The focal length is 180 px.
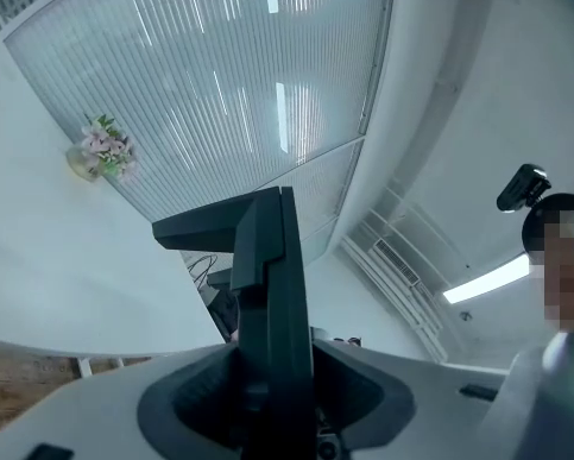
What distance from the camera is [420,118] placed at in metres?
1.58

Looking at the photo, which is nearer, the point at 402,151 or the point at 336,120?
the point at 336,120

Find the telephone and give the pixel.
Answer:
(272, 341)

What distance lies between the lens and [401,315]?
2585mm

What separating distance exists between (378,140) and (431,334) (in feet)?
9.06

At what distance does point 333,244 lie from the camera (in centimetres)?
283.5

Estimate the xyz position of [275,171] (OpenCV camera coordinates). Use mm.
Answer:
(-66, -341, 1030)

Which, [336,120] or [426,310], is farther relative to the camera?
[426,310]

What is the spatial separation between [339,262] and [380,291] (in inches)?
35.21

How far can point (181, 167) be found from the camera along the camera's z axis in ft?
2.16

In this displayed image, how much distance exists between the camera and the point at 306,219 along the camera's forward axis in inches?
66.35

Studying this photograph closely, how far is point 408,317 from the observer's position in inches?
90.59

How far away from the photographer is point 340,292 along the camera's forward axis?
272.5cm

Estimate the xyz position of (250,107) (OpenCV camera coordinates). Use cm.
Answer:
(-14.5, -51.5, 67.6)

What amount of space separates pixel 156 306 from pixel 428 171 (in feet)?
8.39

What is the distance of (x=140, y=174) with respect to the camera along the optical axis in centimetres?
55.9

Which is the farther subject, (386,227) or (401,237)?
(386,227)

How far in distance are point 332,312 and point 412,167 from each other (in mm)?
2320
